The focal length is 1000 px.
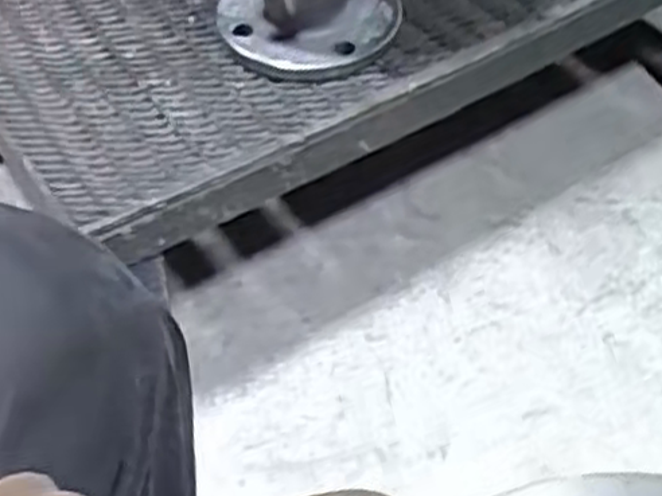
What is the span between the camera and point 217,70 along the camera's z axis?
2.699ft

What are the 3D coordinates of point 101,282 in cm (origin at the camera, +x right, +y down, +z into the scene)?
(-7.8, 1.2, 34.1)

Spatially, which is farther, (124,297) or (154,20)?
(154,20)

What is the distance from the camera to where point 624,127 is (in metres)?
1.028

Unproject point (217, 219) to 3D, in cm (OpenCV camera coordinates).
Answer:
(-8.8, -2.2, 76.8)

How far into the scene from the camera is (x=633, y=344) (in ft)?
2.865

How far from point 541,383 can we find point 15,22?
1.877 ft

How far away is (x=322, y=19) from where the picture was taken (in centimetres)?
83.0

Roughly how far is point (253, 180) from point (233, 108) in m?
0.080

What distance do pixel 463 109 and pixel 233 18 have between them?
21.4 cm

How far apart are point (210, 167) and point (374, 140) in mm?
147

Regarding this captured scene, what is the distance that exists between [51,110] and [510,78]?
0.394 metres

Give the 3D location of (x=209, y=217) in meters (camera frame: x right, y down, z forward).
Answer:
(-0.093, -0.024, 0.761)

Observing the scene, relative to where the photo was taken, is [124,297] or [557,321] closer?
[124,297]

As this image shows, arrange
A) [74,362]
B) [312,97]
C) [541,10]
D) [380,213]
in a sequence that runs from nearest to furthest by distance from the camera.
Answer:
1. [74,362]
2. [312,97]
3. [541,10]
4. [380,213]

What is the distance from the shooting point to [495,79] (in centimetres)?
86.2

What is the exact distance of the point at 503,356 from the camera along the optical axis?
2.840 feet

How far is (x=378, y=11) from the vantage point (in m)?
0.859

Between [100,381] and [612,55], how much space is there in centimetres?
91.2

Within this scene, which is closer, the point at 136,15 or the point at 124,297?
the point at 124,297

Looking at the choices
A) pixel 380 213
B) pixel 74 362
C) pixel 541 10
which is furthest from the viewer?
pixel 380 213

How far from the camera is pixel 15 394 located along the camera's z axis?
32.7 centimetres

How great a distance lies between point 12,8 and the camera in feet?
3.014
